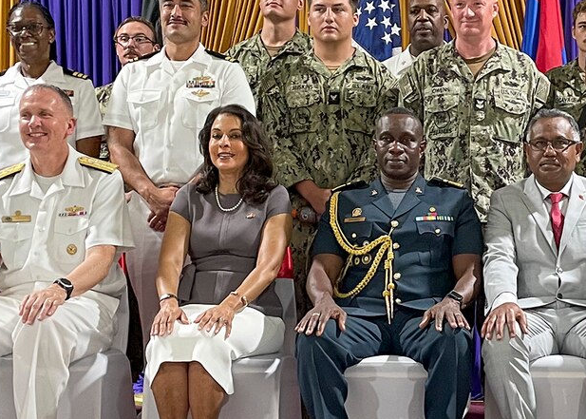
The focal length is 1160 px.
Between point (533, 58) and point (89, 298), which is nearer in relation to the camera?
point (89, 298)

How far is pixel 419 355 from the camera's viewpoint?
3595 mm

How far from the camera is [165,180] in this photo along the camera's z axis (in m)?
4.46

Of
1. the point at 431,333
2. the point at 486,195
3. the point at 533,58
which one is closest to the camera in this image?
the point at 431,333

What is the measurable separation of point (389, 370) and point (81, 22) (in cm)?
344

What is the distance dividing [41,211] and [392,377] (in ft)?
4.33

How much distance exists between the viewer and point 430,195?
3.81 m

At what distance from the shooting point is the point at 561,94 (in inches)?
174

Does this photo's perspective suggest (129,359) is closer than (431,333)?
No

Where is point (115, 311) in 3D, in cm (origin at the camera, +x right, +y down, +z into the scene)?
(-60, 34, 401)

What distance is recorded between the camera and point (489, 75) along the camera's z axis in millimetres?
4228

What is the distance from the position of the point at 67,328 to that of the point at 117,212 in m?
0.45

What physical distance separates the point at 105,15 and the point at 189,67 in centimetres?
203

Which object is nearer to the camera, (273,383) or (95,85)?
(273,383)

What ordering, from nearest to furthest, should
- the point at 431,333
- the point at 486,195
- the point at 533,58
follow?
the point at 431,333 < the point at 486,195 < the point at 533,58

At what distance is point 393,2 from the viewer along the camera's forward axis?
5684 millimetres

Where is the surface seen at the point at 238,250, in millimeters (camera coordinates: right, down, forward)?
(-176, 133, 3845)

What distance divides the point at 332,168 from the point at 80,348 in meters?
1.11

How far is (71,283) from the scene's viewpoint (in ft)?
12.5

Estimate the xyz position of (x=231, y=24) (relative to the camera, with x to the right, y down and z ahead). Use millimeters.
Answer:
(-330, -995, 6242)

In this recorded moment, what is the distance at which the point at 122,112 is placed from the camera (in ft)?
14.9

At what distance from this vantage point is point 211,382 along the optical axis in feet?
11.6

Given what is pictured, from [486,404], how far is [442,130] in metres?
1.14
